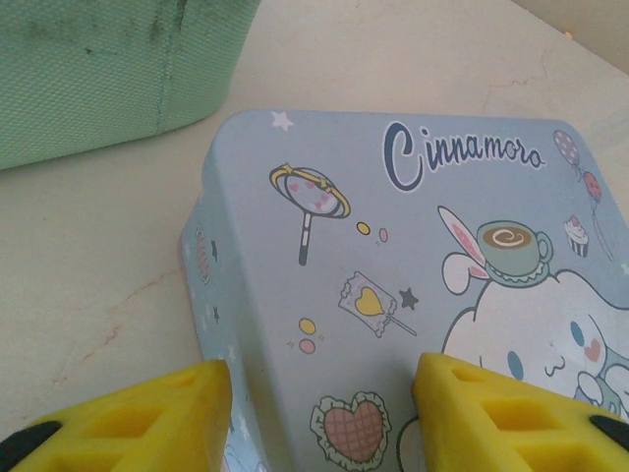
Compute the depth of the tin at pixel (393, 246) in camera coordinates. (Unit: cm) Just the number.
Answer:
10.7
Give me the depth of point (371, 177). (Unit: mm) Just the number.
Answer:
113
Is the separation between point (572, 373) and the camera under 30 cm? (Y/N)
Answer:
Y.
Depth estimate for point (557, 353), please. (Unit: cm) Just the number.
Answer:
11.8
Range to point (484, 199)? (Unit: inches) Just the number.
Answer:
5.1
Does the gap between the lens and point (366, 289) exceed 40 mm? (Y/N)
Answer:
Y.
